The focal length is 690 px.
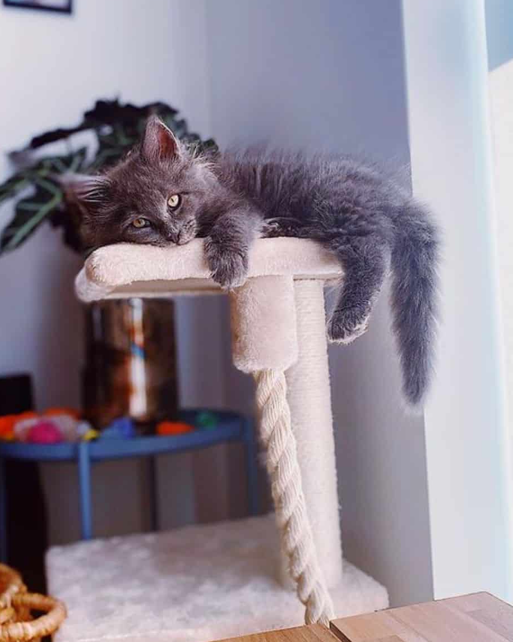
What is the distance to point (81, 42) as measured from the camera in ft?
5.95

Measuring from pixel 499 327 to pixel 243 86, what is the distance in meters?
0.93

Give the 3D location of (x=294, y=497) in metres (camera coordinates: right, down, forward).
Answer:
(0.04, 0.21, 0.84)

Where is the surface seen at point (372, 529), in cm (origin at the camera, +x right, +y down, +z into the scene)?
(18, 33, 109)

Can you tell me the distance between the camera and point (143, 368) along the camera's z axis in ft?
4.71

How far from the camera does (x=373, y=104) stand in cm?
103

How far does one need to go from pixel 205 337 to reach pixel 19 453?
70 cm

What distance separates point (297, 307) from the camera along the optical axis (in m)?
0.95

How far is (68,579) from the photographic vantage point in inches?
43.2

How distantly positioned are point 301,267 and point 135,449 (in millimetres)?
647

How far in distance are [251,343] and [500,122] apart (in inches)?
17.6

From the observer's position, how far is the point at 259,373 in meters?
0.85

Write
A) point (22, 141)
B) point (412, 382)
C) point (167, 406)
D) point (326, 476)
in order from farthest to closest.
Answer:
point (22, 141) > point (167, 406) > point (326, 476) > point (412, 382)

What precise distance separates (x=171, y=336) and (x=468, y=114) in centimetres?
77

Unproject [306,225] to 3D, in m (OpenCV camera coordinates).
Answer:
(0.06, -0.11, 0.83)

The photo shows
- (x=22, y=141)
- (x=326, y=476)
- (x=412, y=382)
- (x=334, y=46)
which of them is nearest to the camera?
(x=412, y=382)

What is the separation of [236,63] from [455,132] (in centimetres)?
86

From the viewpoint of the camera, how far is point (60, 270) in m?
1.82

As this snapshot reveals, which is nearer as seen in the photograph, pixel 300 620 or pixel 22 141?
pixel 300 620

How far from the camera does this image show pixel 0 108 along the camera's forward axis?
175 cm

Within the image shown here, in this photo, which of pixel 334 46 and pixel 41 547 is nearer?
pixel 334 46

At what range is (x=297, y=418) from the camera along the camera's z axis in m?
0.95

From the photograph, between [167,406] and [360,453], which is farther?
[167,406]
